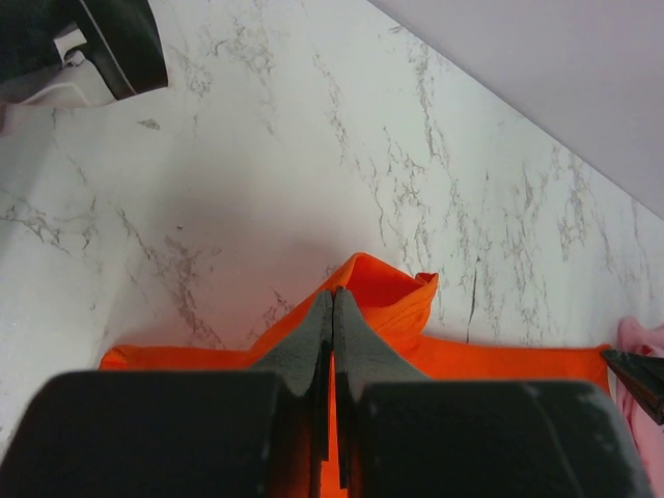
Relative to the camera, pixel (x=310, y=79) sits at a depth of 29.6cm.
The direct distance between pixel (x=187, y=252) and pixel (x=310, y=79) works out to 15.4cm.
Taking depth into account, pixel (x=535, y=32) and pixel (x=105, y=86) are 34.1cm apart.
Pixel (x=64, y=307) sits 20.7cm from the camera.
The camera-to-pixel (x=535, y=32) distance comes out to 33.3cm.
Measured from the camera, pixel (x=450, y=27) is 34.7cm away.
